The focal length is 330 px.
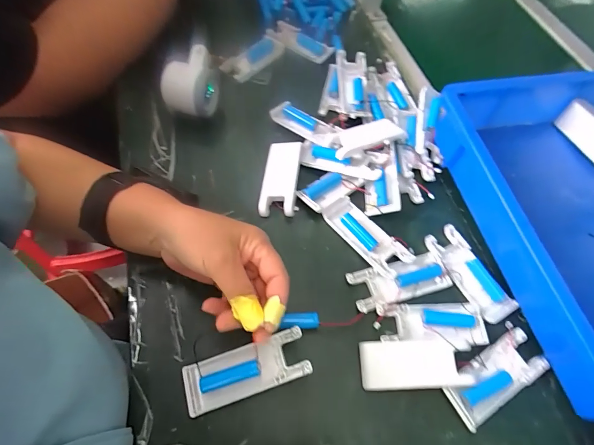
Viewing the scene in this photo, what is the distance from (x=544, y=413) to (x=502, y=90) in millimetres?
343

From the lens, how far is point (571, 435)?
29.4 cm

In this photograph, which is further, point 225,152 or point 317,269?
point 225,152

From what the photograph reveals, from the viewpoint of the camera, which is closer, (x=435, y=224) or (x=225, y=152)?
(x=435, y=224)

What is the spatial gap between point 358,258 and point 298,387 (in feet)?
0.462

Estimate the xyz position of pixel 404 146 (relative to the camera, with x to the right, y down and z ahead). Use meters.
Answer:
(0.136, -0.097, 0.416)

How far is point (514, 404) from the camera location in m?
0.301

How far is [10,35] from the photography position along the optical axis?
1.199ft

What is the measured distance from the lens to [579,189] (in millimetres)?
413

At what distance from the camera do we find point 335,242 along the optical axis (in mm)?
369

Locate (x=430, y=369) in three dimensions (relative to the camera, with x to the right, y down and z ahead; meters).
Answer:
(0.122, 0.134, 0.300)

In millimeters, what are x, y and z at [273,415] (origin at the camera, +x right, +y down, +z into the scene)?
(-20, 168, 295)

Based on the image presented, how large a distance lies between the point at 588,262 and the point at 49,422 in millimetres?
514

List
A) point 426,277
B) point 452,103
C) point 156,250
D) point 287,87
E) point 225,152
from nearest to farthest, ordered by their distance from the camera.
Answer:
point 156,250, point 426,277, point 452,103, point 225,152, point 287,87

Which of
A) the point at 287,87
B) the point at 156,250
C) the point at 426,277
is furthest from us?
the point at 287,87

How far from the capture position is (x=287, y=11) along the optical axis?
21.87 inches

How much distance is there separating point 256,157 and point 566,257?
388 mm

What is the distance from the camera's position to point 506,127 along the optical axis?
44.3 cm

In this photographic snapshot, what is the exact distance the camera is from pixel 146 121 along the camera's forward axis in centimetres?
43.1

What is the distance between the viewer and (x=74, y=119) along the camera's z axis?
0.452 m

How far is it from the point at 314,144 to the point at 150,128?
207 millimetres

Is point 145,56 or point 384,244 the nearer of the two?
point 384,244

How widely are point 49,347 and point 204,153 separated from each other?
0.264 meters
